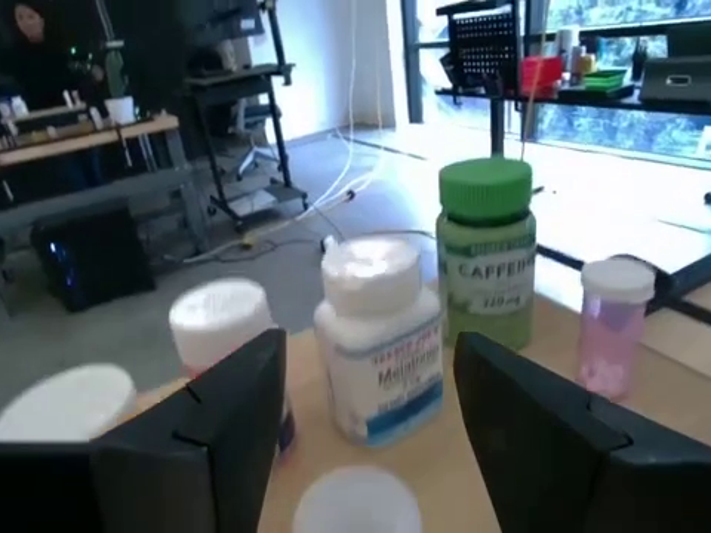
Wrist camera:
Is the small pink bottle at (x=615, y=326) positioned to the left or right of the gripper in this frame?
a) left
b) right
b
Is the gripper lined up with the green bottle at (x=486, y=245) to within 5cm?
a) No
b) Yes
a
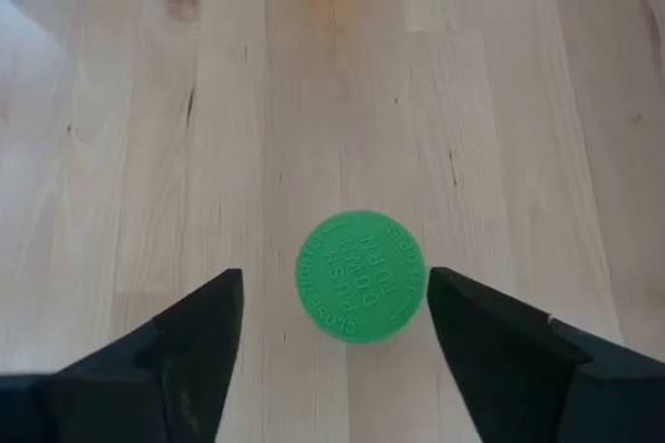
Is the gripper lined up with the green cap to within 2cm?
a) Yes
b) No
a
